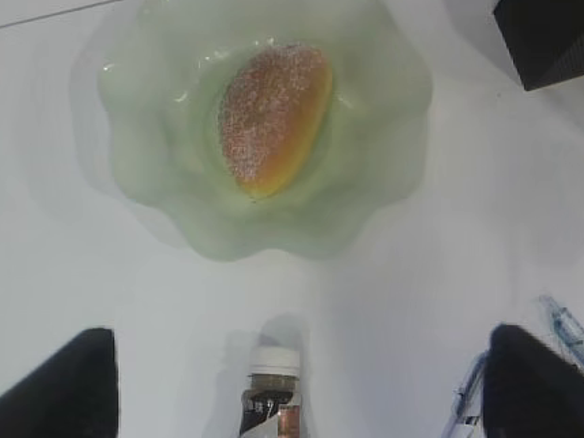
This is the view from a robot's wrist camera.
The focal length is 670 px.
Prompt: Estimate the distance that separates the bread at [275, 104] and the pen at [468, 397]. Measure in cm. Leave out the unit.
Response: 23.2

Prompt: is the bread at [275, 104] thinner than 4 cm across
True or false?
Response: False.

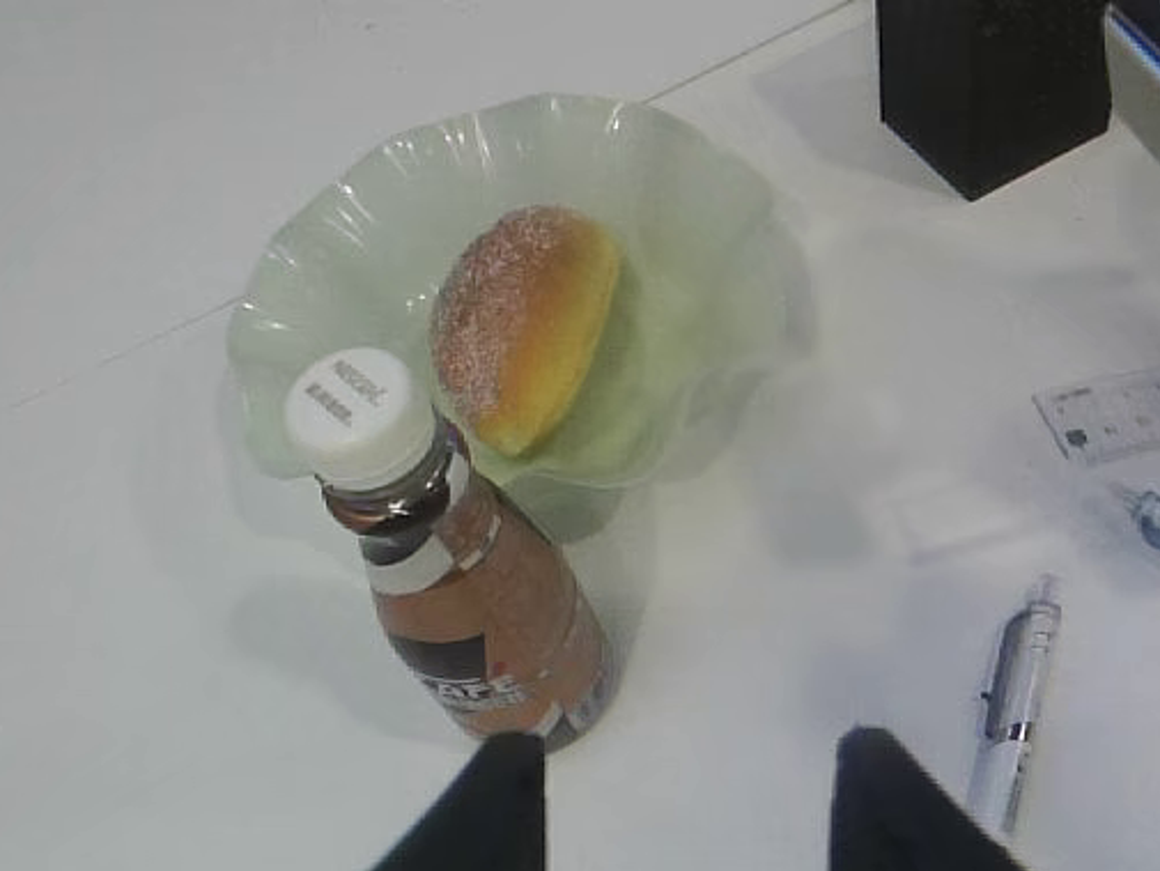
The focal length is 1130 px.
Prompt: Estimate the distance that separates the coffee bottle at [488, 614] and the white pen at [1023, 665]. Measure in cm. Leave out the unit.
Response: 17.0

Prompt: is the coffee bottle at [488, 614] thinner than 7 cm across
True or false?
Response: True.

